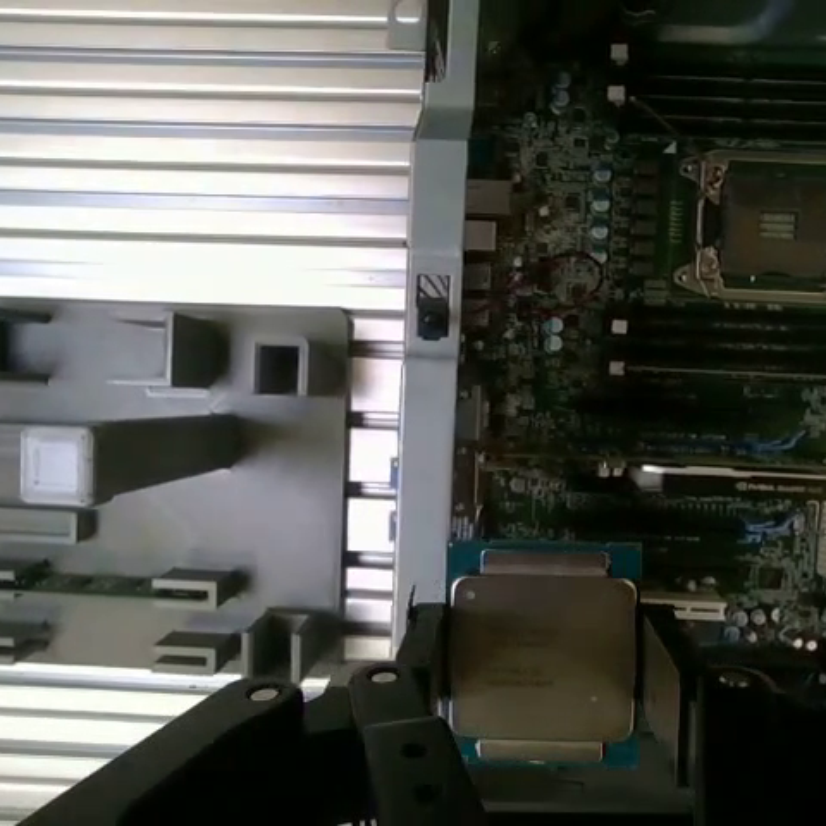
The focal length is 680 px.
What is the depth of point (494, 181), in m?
0.323
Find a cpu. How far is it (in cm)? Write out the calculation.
Pixel: (541, 654)
Opposite edges: (542, 542), (542, 763)
Size in pixels = 763 - 542 = 221 px
True size ~ 5.1 cm
Distance = focal length * true size / size in pixels = 680 * 5.1 / 221 = 15.7 cm
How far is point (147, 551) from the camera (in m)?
0.382
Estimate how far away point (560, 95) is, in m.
0.343
